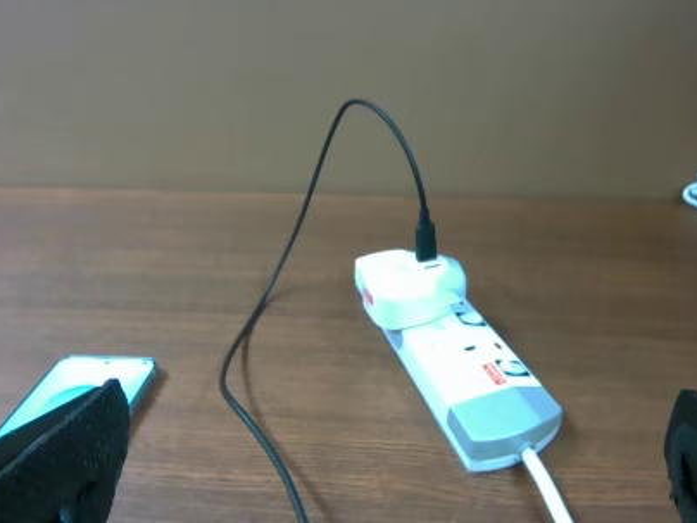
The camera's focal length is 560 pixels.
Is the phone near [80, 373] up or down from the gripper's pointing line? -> down
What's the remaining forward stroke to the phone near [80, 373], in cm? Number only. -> 21.0
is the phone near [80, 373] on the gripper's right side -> no
